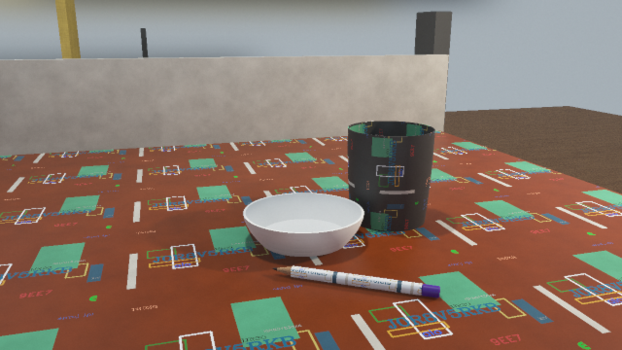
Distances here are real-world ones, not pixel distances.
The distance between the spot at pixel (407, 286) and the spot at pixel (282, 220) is 196 mm.
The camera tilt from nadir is 74 deg.
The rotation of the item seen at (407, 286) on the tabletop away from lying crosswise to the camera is 17 deg.
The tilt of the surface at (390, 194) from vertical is 3 deg.
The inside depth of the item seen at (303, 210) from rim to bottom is 26 mm.
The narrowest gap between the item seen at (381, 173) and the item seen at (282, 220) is 8 mm.
